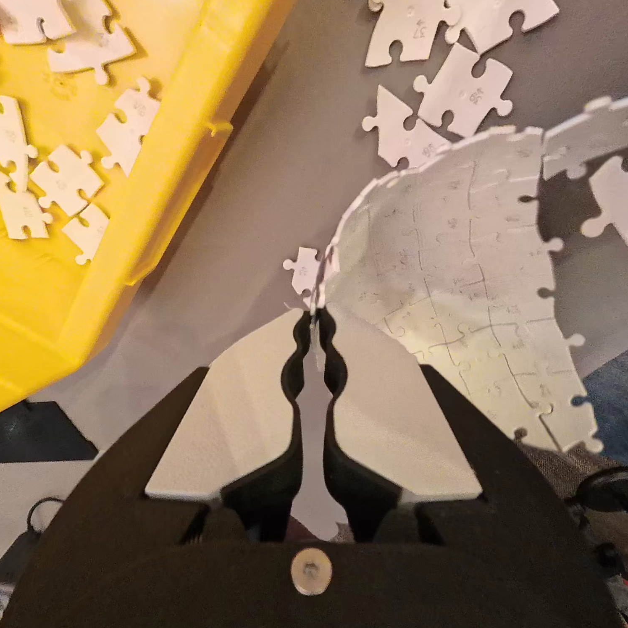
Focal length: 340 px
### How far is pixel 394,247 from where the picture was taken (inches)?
6.3 in

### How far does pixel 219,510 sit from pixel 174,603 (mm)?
16 mm

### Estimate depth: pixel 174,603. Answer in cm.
4.3 cm

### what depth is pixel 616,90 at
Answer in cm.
14.5 cm

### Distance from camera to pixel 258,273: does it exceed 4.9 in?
yes

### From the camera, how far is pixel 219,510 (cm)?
5.8 cm

